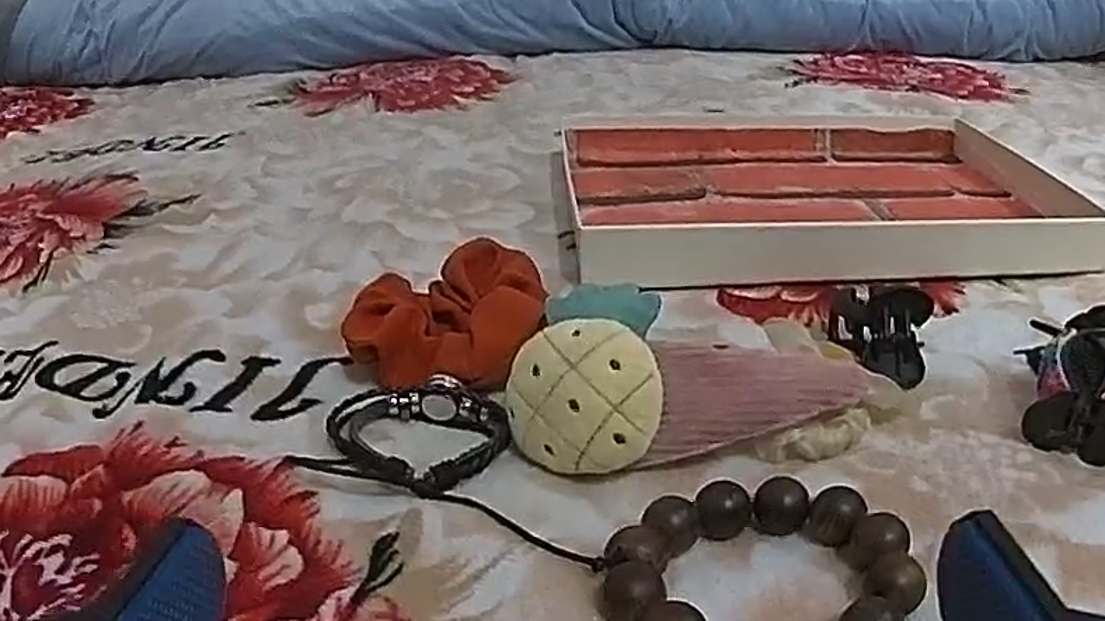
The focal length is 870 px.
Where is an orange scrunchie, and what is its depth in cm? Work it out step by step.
Position in the image: (478, 310)
Opposite edges: (368, 359), (544, 289)
Size in pixels = √((544 - 368)² + (359 - 289)²) = 189 px
Physical size ≈ 8.3 cm
Depth = focal length · physical size / size in pixels = 870 · 8.3 / 189 = 38.2 cm
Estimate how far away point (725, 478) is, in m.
0.302
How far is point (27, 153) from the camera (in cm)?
79.5
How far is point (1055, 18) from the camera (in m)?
1.004
